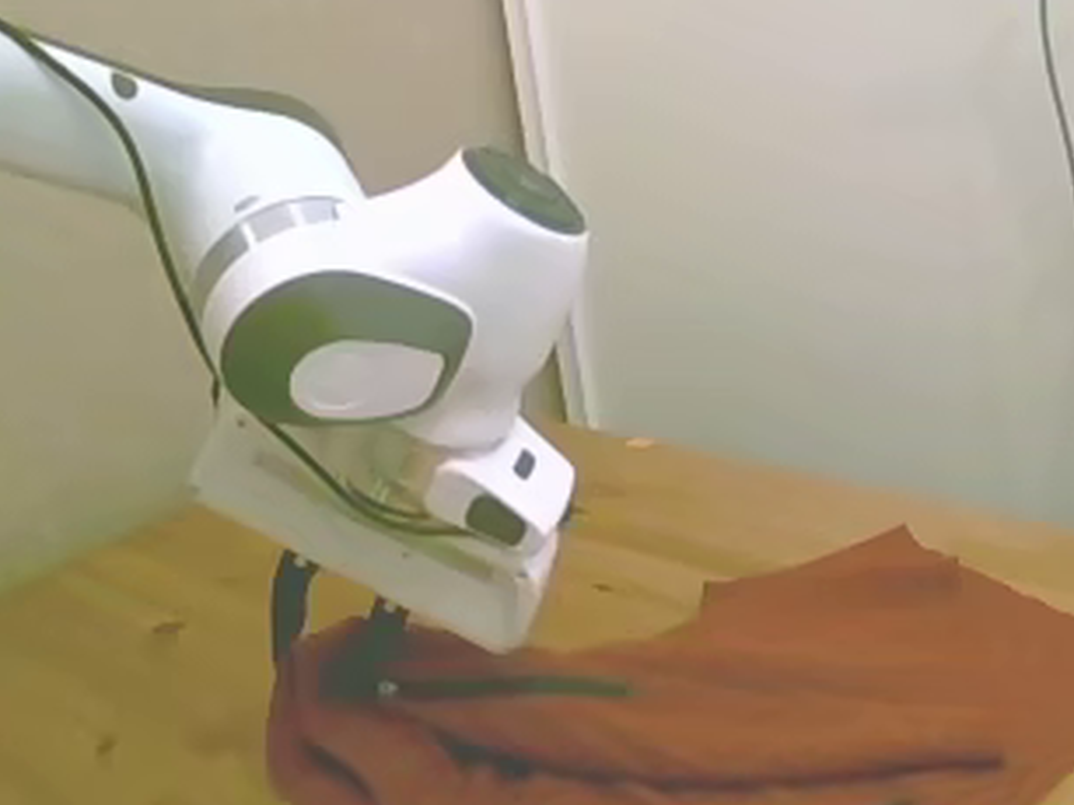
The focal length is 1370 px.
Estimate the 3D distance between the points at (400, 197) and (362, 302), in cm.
5.8
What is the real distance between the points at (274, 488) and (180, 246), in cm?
16.5
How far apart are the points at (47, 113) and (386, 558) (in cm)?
29.2
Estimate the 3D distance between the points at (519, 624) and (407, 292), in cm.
22.2
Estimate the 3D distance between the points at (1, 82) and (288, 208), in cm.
12.6
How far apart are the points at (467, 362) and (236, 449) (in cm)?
16.4
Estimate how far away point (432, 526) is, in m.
0.715
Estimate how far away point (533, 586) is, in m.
0.709
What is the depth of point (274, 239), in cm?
59.0
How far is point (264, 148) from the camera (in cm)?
63.9
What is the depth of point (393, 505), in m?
0.702
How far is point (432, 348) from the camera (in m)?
0.606
